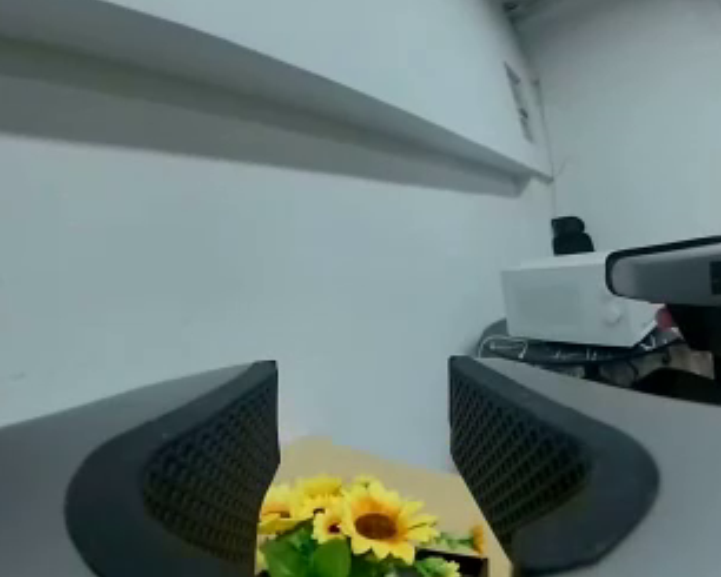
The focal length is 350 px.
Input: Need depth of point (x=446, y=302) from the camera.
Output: 1.311 m
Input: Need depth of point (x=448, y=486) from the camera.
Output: 0.568 m
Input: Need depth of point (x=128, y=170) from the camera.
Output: 0.508 m
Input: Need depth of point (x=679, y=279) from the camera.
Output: 0.156 m
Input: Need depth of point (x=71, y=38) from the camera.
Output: 0.366 m
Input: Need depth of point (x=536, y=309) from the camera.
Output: 1.139 m
